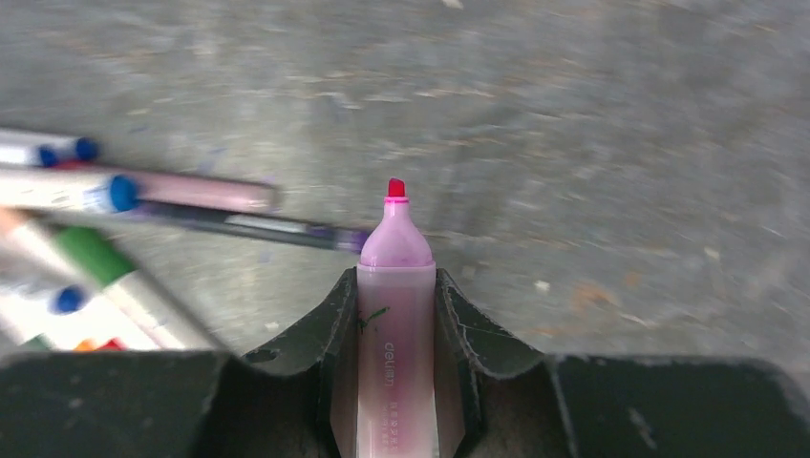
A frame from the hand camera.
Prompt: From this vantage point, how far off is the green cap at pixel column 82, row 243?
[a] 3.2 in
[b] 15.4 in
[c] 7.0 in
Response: c

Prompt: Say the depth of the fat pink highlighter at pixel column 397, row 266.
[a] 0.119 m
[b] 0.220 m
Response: a

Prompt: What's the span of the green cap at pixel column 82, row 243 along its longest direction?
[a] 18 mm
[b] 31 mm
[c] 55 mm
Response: b

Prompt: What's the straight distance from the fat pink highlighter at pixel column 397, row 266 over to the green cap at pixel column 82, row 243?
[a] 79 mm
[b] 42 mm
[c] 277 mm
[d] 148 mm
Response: d

